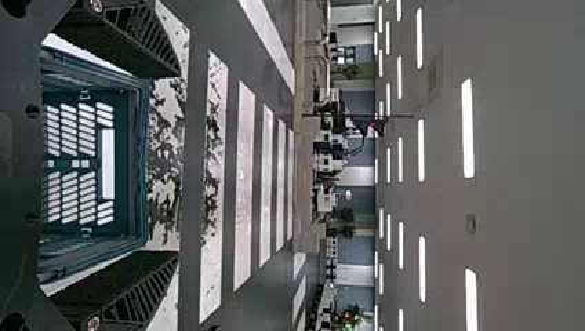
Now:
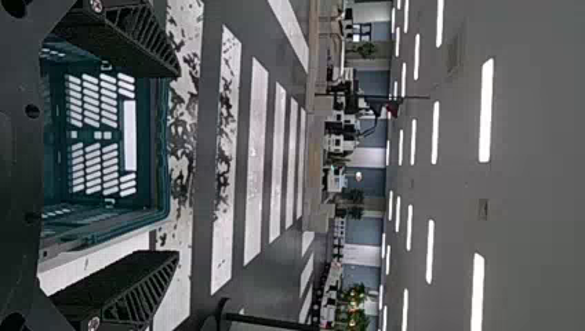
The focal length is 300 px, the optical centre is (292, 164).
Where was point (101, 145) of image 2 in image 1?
[78, 174]
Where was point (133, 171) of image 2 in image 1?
[110, 199]
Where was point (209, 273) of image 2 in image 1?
[197, 301]
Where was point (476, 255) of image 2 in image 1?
[468, 271]
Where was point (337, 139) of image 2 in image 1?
[325, 159]
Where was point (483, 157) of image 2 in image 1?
[468, 173]
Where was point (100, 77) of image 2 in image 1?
[78, 107]
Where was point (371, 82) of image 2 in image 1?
[357, 102]
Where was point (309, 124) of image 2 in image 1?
[297, 145]
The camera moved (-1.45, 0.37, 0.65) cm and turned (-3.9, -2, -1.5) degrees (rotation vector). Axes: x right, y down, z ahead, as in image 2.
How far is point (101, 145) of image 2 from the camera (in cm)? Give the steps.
Same point in image 1: (78, 174)
Lens distortion: small
With the camera's turn undone = (78, 174) rotated by (3.9, 2, 1.5) degrees = (93, 148)
Parallax in x = 93 - 101 = -8 px, too small to triangulate
Depth by eye ~ 38.1 cm
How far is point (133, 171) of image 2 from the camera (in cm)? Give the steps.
Same point in image 1: (110, 199)
Lens distortion: small
With the camera's turn undone = (110, 199) rotated by (3.9, 2, 1.5) degrees = (124, 173)
Parallax in x = 124 - 133 = -9 px, too small to triangulate
Depth by eye ~ 37.2 cm
